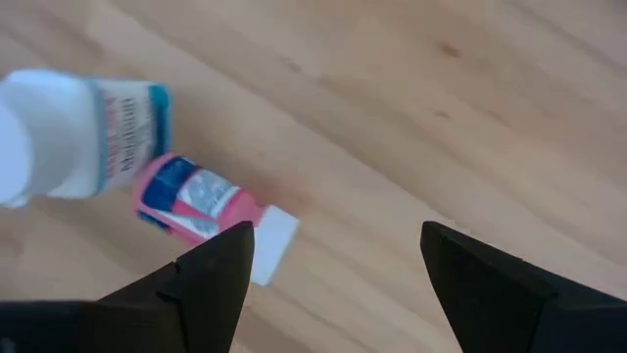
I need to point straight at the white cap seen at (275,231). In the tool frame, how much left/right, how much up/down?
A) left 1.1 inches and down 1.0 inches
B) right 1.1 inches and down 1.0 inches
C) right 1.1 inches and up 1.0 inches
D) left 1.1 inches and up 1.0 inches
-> A
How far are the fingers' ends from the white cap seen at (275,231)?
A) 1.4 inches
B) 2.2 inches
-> B
